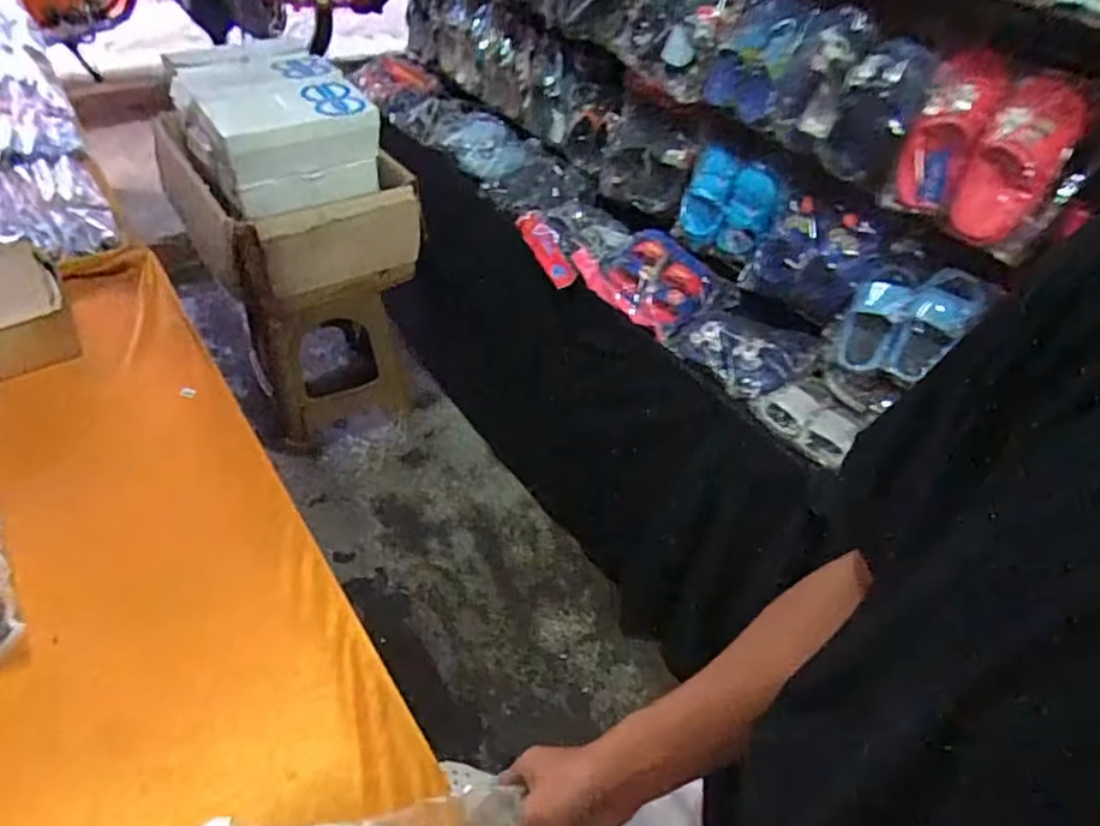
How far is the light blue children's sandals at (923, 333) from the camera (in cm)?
100.7
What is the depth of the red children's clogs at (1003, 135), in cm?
80.9
